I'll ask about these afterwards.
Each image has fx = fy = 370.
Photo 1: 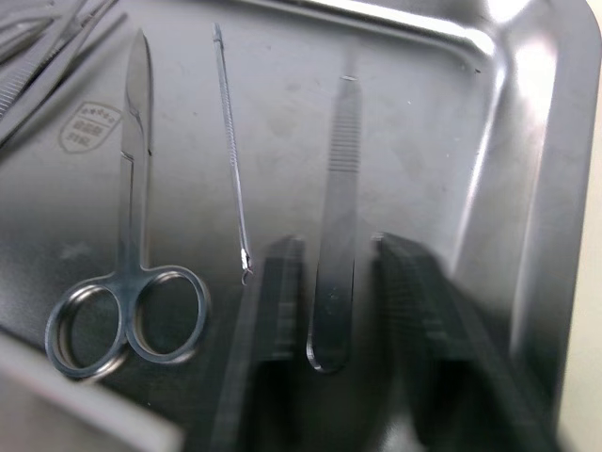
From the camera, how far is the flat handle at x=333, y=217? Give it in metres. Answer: 0.11 meters
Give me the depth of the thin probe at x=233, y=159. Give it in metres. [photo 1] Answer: 0.12 meters
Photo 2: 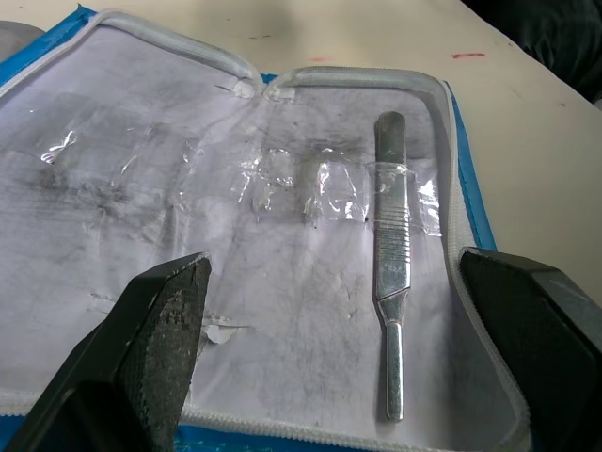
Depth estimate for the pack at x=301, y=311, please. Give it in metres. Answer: 0.09 meters
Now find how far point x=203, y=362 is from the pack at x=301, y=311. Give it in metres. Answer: 0.03 meters
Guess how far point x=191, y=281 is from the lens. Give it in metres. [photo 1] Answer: 0.11 meters
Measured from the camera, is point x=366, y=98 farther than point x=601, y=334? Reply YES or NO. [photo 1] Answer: YES
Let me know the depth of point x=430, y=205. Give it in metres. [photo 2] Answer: 0.12 meters
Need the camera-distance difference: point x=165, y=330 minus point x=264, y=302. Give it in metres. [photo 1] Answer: 0.03 meters
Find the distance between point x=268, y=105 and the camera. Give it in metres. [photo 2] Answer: 0.16 meters
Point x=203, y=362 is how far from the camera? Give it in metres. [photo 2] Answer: 0.08 meters
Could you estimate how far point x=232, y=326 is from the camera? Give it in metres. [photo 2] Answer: 0.09 meters
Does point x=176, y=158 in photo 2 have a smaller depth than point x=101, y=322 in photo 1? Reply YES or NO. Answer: NO
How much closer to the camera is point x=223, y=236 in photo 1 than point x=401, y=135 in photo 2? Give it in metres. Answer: 0.03 meters
